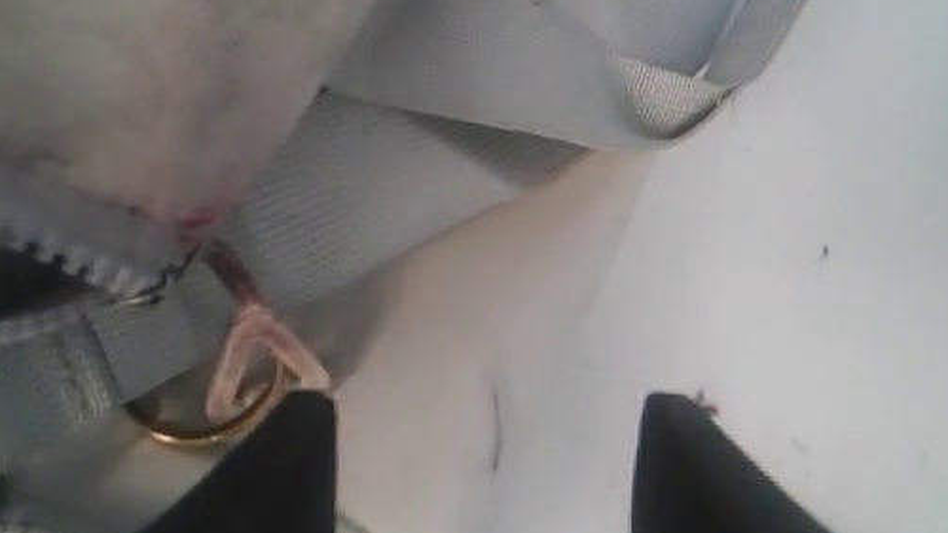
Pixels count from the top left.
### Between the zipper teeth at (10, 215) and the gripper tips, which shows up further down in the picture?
The gripper tips.

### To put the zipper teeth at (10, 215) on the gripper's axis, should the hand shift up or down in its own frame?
Up.

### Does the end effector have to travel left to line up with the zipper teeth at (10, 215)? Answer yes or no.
Yes.

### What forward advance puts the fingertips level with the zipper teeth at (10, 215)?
1.1 centimeters.

